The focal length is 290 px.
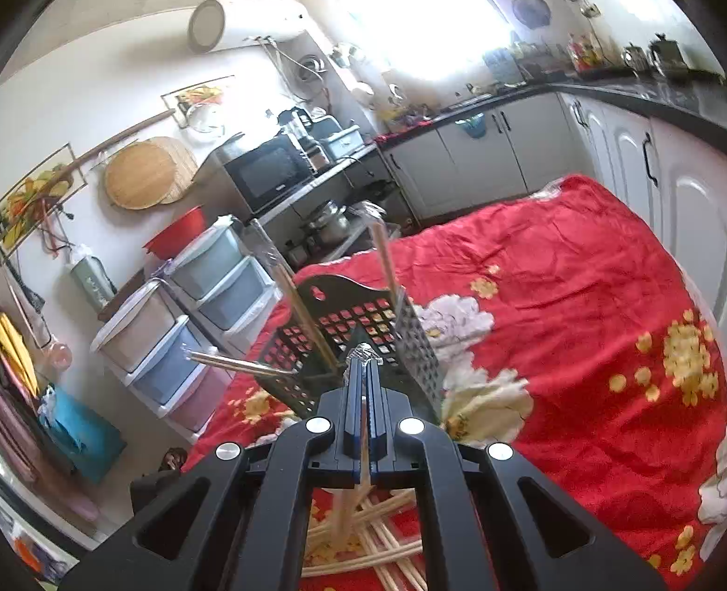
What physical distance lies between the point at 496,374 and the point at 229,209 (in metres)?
1.195

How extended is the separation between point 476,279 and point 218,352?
2.997 ft

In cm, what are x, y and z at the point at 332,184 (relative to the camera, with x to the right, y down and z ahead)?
(-22.1, -79.6, 195.0)

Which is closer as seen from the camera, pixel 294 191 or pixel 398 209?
pixel 294 191

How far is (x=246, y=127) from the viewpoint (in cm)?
142.5

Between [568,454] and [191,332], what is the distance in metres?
1.067

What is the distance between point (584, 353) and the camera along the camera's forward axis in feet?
0.677

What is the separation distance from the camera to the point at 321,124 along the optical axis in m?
1.614

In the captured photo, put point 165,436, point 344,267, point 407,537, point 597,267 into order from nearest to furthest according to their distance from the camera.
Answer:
point 407,537 < point 597,267 < point 344,267 < point 165,436

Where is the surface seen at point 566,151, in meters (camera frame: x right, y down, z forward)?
(1.202, -0.855, 1.219)

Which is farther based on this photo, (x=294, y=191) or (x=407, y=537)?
(x=294, y=191)

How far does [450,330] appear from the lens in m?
0.340

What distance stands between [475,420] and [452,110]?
1936 mm

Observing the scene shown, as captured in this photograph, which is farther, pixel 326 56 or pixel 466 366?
pixel 326 56

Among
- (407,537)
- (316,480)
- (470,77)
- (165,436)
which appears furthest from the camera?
(470,77)

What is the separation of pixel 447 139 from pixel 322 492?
6.054ft

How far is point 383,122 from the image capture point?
2.036m

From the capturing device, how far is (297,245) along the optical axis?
1453 mm

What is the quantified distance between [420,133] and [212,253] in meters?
1.431

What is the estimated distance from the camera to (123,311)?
0.673 metres

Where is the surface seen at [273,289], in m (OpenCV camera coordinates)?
(-0.368, -0.023, 1.133)

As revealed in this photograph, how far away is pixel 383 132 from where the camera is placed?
6.679 ft

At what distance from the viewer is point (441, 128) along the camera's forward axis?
1.514 metres
